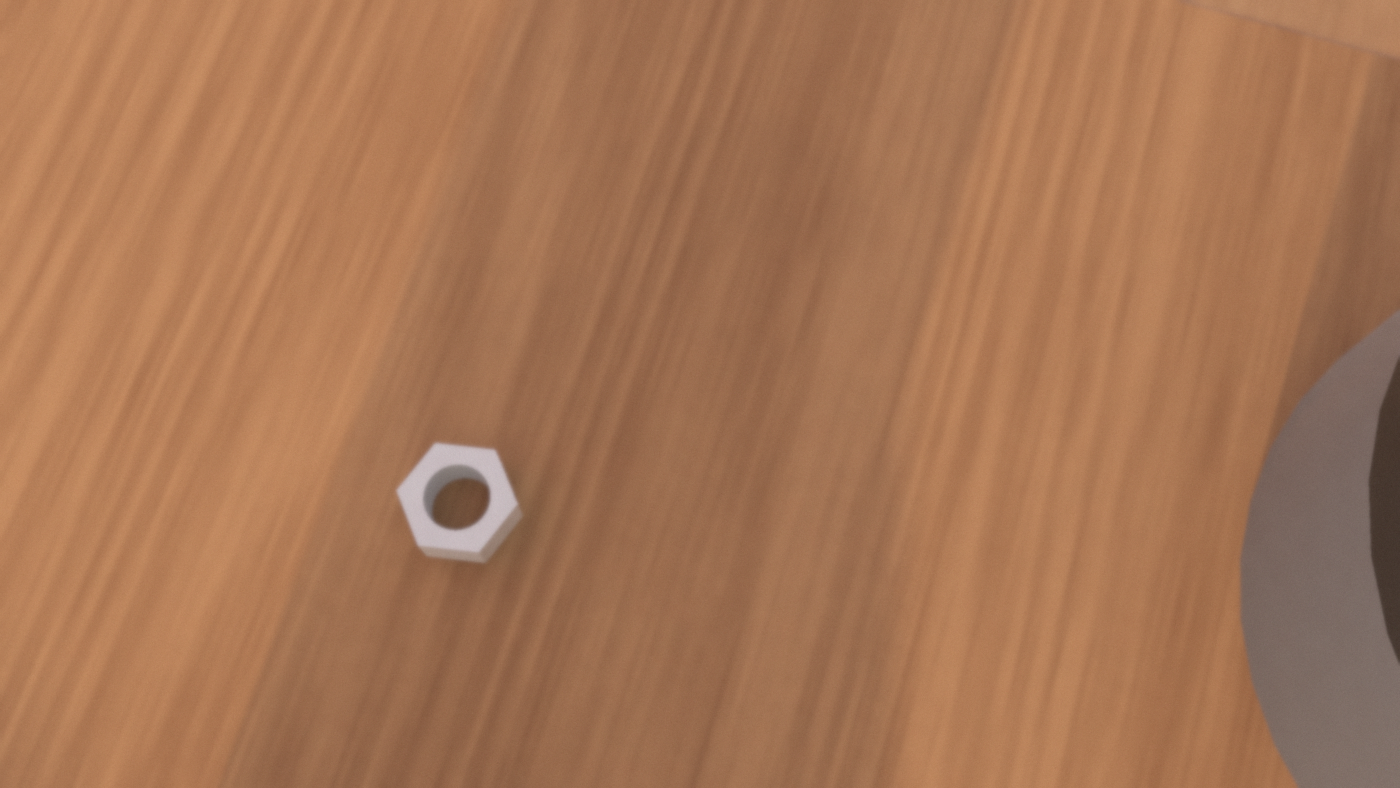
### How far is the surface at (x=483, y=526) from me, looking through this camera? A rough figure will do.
193 millimeters

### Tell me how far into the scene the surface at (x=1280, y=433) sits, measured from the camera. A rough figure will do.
202 millimeters

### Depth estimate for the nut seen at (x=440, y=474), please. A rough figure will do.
196 millimeters

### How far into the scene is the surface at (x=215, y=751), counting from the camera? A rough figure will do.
192 millimeters

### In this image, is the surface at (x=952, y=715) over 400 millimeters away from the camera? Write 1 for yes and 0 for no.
0

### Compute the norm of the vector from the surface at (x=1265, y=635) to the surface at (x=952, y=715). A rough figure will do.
38 millimeters

